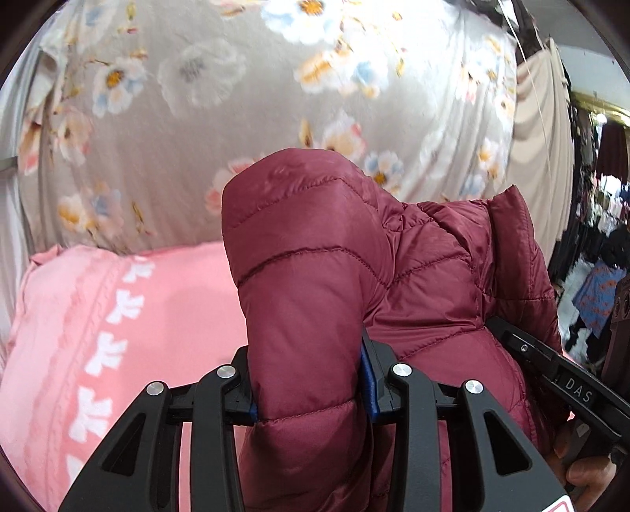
Q1. Determine the distance from the surface at column 360, row 421 to the surface at column 171, row 281.
A) 135.0cm
B) 62.0cm
A1. B)

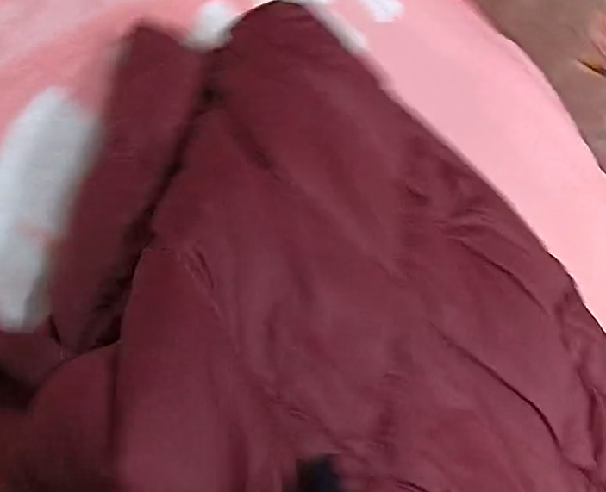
Q2. Determine the distance from the surface at column 44, row 134 to the surface at column 382, row 326.
A) 6.0cm
B) 28.7cm
C) 62.8cm
D) 13.1cm
A2. D)

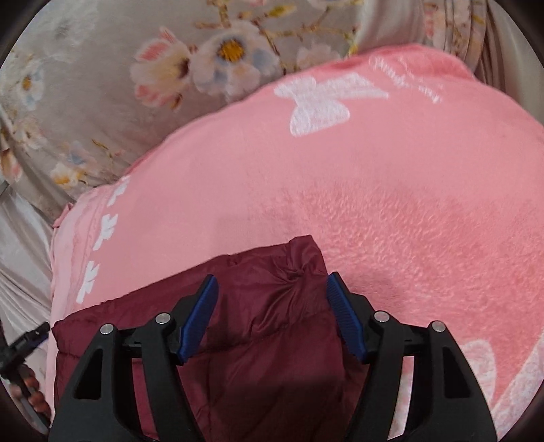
Q3. Determine the distance from the surface at column 235, row 244 to the surface at column 356, row 244.
A) 7.5cm
B) 21.6cm
C) 12.7cm
D) 4.4cm
A3. C)

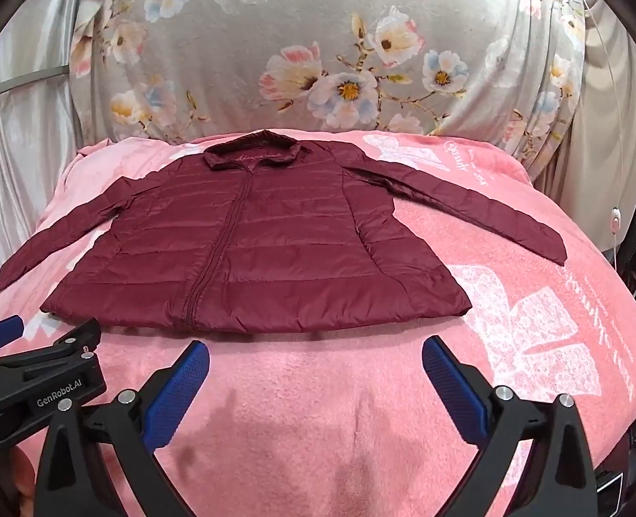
Q4. Determine the distance from the surface at column 508, row 315 to the surface at column 402, row 278.
A) 37.2cm
B) 17.0cm
A4. B)

